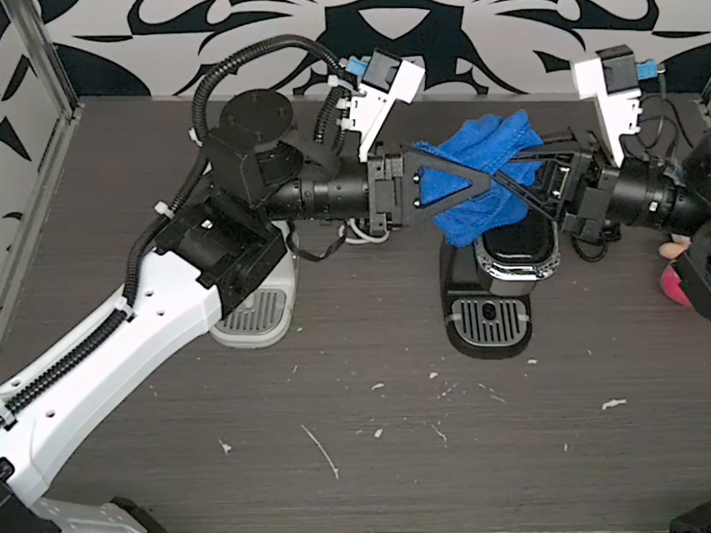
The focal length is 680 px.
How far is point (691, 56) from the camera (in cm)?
119.9
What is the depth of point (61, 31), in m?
1.135
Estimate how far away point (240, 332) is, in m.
0.919
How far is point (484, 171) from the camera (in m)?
0.570
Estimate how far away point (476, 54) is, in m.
1.203
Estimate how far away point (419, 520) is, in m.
0.798
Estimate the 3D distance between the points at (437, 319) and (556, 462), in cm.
23.2
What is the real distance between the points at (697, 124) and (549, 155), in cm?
81.4
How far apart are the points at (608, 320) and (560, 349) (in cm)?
8.3
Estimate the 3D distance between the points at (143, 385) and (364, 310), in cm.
50.1
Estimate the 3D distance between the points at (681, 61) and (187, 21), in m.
0.857
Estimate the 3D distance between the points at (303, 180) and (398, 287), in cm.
46.1
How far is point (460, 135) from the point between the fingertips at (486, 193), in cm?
5.6
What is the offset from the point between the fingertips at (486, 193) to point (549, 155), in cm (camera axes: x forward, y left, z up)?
-3.7, -4.4, 3.2
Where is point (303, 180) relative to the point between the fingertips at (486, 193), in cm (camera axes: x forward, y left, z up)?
-1.9, 15.4, 1.1
